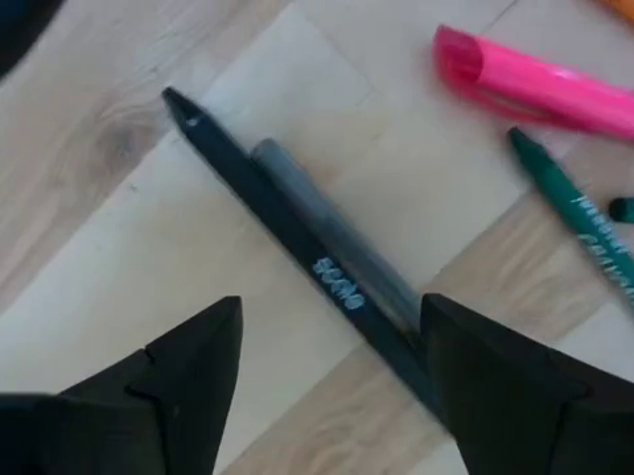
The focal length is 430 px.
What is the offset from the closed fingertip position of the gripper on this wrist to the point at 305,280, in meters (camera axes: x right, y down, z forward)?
(-0.008, -0.007, 0.023)

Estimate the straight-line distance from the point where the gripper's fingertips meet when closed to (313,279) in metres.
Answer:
0.021

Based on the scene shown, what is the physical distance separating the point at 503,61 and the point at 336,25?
0.046 metres

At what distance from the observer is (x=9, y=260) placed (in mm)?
126

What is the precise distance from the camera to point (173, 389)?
6.2 cm

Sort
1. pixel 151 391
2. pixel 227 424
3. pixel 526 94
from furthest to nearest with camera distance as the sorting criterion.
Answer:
pixel 227 424
pixel 526 94
pixel 151 391

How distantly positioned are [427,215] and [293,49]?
0.204ft

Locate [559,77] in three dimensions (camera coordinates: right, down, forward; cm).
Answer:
(6.5, -4.3, 11.8)

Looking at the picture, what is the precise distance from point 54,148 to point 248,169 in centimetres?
5.8

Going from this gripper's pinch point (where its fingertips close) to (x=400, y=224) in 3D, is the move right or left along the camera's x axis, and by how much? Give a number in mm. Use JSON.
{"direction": "right", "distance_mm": 21}

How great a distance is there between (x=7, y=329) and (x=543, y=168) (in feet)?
0.561

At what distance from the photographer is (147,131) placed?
12.2 cm

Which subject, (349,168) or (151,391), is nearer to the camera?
(151,391)

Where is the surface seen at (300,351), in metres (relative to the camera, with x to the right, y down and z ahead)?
(-0.005, 0.037, 0.137)

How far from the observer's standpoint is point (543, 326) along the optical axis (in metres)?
0.140

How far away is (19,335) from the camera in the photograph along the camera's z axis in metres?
0.130

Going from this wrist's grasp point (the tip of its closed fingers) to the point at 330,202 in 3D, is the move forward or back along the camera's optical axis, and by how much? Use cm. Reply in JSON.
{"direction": "forward", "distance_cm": 1.8}

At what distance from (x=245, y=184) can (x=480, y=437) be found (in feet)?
0.275

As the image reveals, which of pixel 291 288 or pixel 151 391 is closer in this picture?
pixel 151 391

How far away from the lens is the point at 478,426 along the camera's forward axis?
80mm

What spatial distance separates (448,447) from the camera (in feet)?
0.480

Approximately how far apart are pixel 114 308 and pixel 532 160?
0.134 meters

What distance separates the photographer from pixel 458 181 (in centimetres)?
13.0

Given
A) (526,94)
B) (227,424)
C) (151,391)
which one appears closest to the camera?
(151,391)

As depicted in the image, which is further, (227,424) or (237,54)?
(227,424)

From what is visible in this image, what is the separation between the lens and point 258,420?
0.460 feet

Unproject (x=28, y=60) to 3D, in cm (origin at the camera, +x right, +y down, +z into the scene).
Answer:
(-8.2, -5.0, 11.6)
